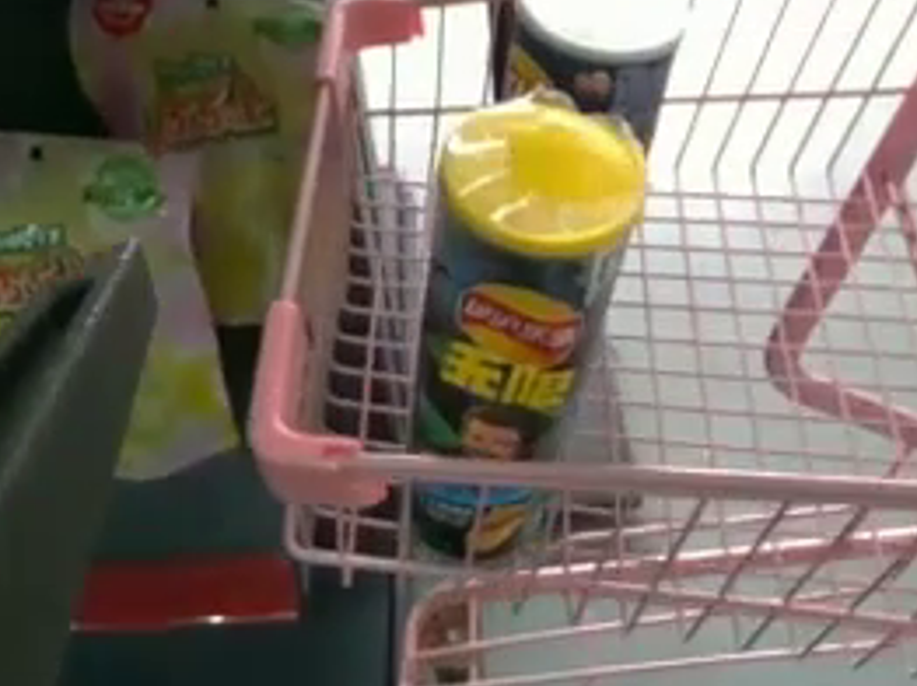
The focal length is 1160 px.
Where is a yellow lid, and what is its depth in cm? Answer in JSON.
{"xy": [540, 162], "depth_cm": 37.5}
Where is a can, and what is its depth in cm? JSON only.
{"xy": [593, 22], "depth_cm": 45.4}
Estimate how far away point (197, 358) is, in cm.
61.7
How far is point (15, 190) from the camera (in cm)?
57.5
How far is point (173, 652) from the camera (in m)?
1.01
